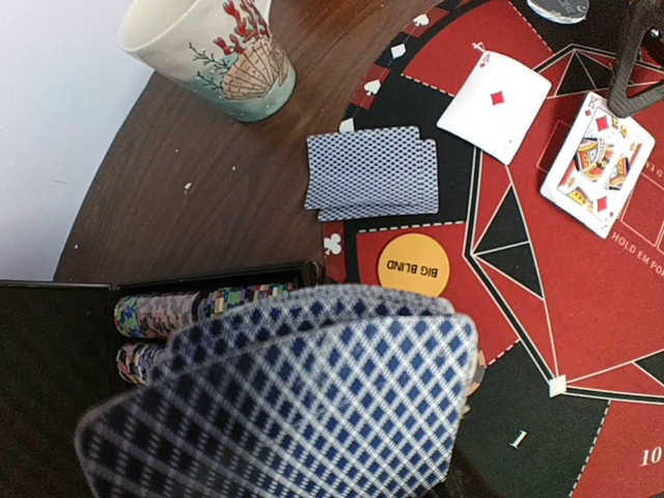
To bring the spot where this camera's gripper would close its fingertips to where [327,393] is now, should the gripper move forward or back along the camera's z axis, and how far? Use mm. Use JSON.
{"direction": "back", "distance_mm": 44}

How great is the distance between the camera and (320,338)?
4.8 centimetres

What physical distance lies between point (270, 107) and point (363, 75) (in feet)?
0.276

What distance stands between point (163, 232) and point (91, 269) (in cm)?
13.7

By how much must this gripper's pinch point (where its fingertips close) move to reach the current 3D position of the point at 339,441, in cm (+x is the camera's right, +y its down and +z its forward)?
(-0.1, -2.2, -4.1)

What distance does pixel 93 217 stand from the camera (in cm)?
35.7

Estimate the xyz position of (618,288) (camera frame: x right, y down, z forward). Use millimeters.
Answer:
(191, 21, 188)

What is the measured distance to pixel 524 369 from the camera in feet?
0.669

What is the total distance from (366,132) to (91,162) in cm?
36.0

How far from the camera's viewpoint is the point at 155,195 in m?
0.322

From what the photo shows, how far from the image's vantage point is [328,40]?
28.1 cm

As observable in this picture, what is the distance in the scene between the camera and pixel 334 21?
28.2 cm

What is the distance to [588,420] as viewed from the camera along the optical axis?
0.184 metres

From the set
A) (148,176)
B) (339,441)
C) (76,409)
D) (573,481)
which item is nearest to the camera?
(339,441)

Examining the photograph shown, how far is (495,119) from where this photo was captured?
0.730 ft

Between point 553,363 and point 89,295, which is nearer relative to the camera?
point 553,363

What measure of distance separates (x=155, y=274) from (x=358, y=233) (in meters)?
0.208

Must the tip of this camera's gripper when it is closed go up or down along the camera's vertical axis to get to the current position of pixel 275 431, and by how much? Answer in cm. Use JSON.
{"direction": "up", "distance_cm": 2.6}

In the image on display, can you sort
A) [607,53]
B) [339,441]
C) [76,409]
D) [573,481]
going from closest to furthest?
1. [339,441]
2. [573,481]
3. [607,53]
4. [76,409]

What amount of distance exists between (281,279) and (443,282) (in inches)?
4.31

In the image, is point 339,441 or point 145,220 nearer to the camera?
point 339,441

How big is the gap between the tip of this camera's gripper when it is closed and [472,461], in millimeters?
170

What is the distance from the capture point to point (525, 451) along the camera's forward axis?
0.639 feet

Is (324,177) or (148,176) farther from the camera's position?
(148,176)

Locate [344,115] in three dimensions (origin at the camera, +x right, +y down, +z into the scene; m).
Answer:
(0.002, -0.114, 0.263)

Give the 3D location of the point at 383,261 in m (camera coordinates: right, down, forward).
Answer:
(0.028, 0.002, 0.238)

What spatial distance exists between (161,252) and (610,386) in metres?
0.396
